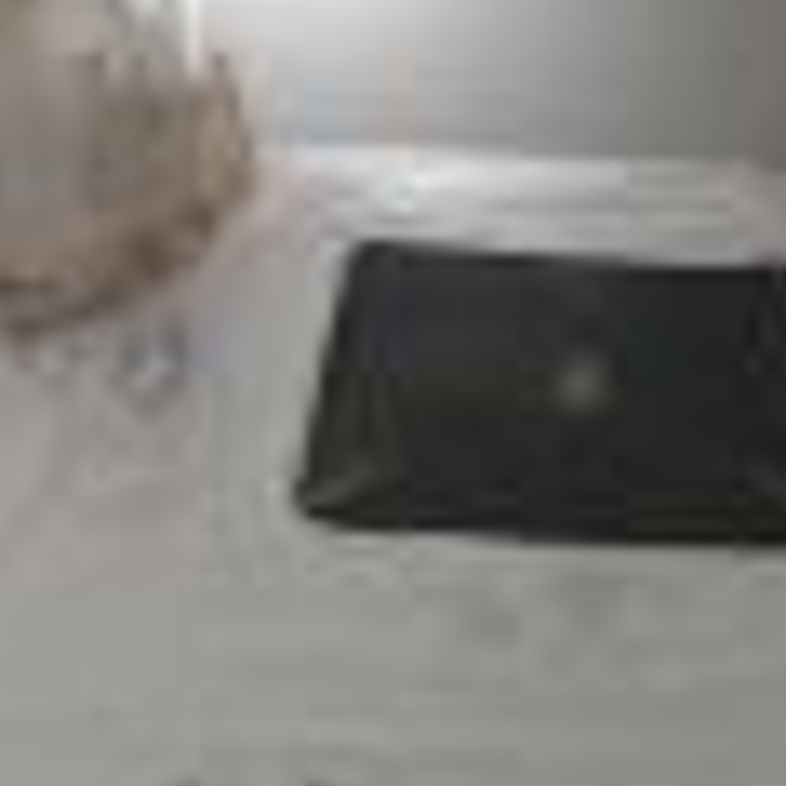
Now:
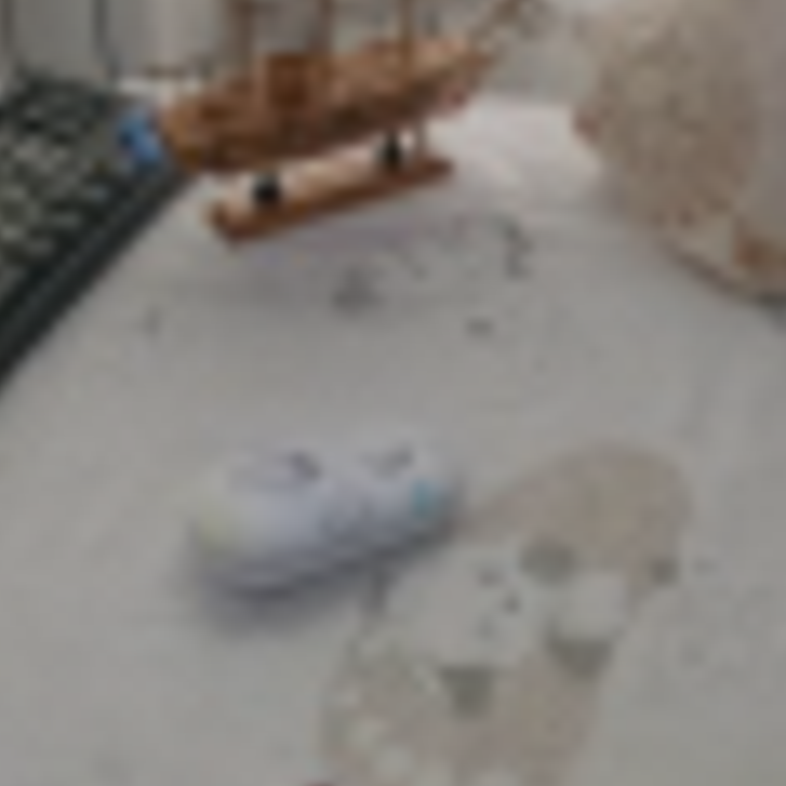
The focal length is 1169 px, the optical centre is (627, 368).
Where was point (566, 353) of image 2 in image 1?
out of view
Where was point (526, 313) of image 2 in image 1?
out of view
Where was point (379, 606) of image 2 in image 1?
out of view
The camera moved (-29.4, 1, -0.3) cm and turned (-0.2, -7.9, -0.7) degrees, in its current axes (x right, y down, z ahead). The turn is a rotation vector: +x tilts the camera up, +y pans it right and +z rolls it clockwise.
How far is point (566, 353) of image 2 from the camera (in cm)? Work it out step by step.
Same point in image 1: out of view, so can't triangulate
Estimated depth ~ 51.8 cm
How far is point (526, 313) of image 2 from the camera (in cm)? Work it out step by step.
Same point in image 1: out of view, so can't triangulate
Estimated depth ~ 53.7 cm
